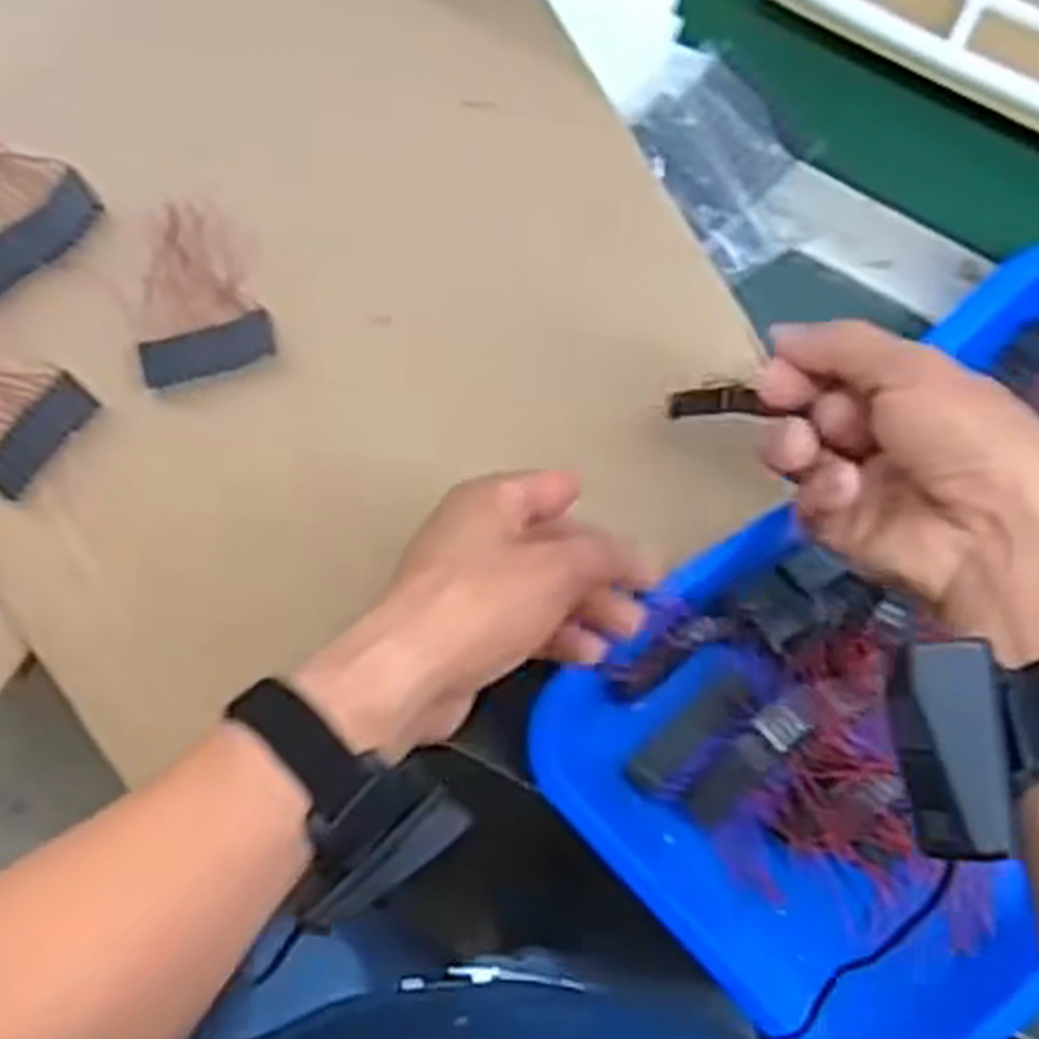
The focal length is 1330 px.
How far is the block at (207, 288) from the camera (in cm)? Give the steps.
Endpoints: (177, 203), (177, 392)
Actual size ≈ 8.5 cm
Apparent size = 392 - 203 = 189 px
Depth = focal length × actual size / apparent size = 1330 × 8.5 / 189 = 59.8 cm
